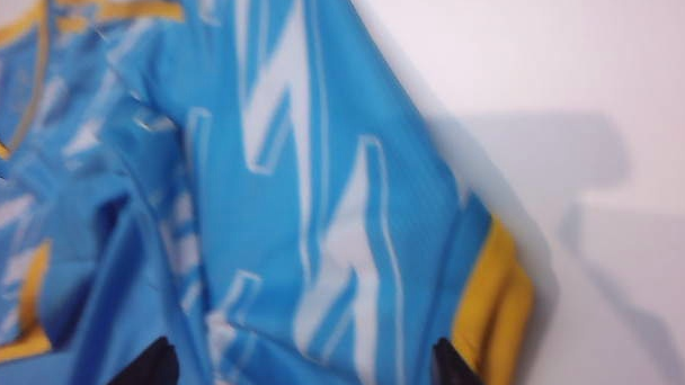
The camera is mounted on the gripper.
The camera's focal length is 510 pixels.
After going 200 mm forward, am I still short of the jersey at pixel x=340, y=254? (Y/N)
N.

